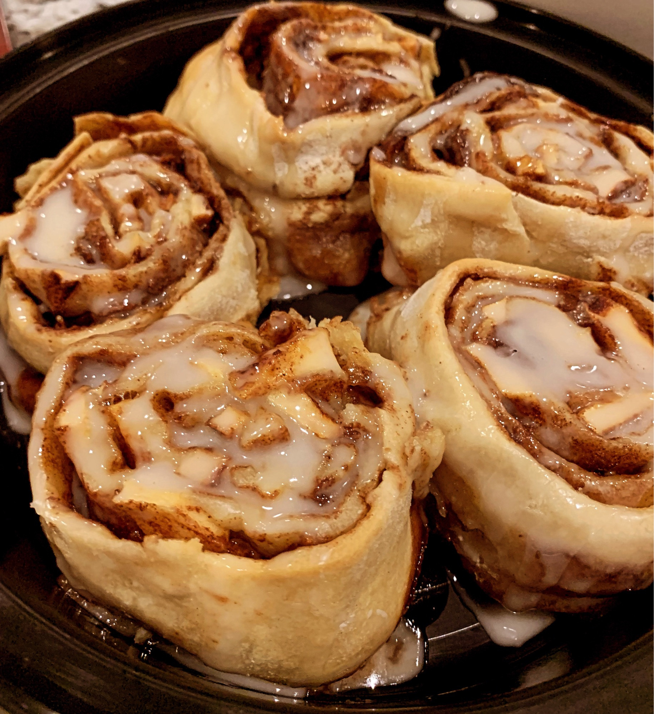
Give me the range from the camera to the baked cinnamon roll at column 237, row 487. Give it in cm.

17.8cm, roughly.

how far is it pixel column 1, row 392 to the baked cinnamon roll at column 237, row 487
Give it in cm.

Estimated: 9.2cm.

For this image, is pixel column 308, row 378 less than 40cm away from the camera?

Yes.

Pixel column 1, row 392 and pixel column 299, row 611: which one is nearer to the camera?

Pixel column 299, row 611 is closer.

Estimate depth: pixel column 582, row 533. Give it in cm.

It's about 18.8cm away.

